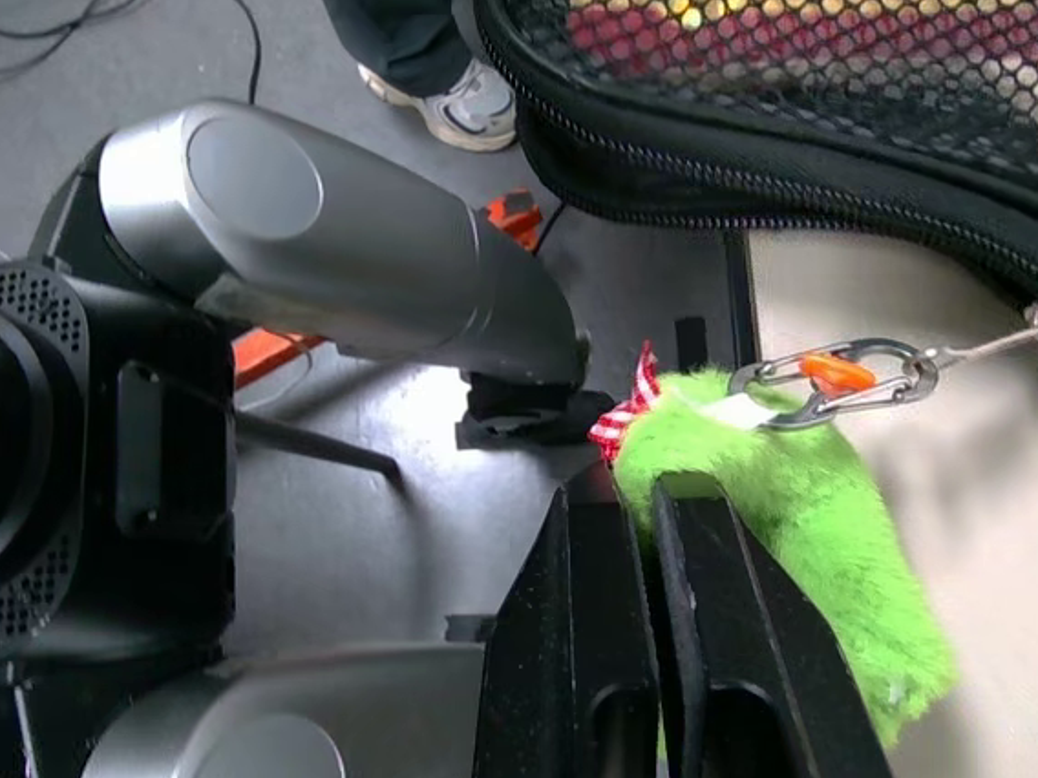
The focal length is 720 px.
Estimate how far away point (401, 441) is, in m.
0.926
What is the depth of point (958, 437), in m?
0.139
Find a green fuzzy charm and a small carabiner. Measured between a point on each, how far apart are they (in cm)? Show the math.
Green fuzzy charm: pixel (817, 530), depth ≈ 9.9 cm
Small carabiner: pixel (828, 371), depth ≈ 11.5 cm
Difference in the image plane ≈ 2.4 cm
Depth difference = 11.5 − 9.9 = 1.6 cm
Distance = √(difference in the image plane² + depth difference²) = √(2.4² + 1.6²) = 2.9 cm
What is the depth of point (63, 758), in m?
0.217
